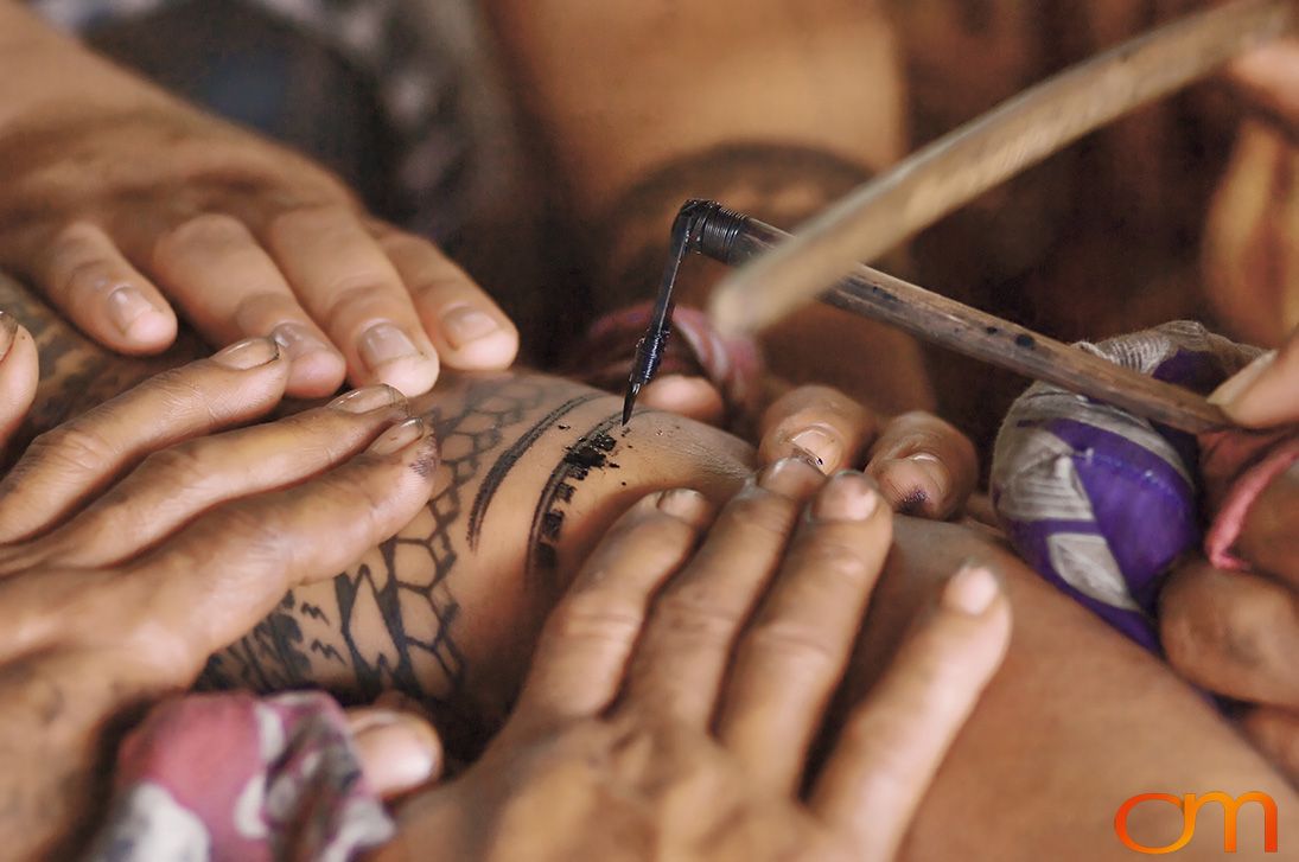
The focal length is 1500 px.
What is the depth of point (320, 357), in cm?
39.8
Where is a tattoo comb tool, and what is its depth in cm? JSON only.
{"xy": [924, 325], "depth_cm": 33.5}
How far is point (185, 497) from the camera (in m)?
0.343
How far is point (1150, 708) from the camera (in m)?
0.307
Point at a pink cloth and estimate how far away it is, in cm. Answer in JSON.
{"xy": [677, 357], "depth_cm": 45.4}
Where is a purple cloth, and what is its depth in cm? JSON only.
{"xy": [1109, 480], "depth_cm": 32.1}
